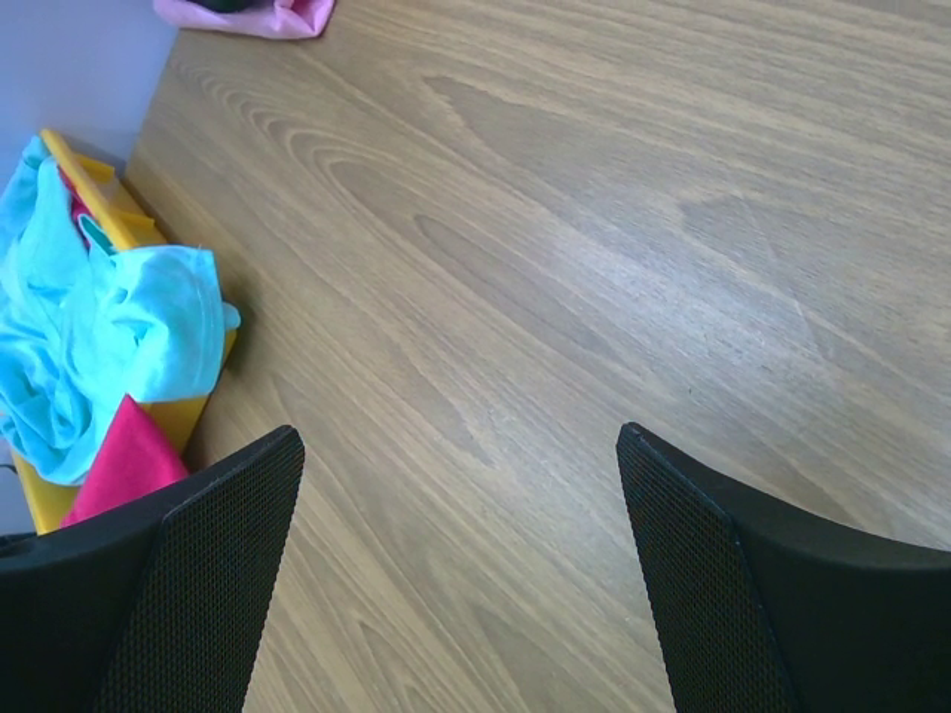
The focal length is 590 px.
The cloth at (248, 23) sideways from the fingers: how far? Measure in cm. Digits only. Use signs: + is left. 16.6
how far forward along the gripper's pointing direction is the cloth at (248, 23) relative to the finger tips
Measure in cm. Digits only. 39.7
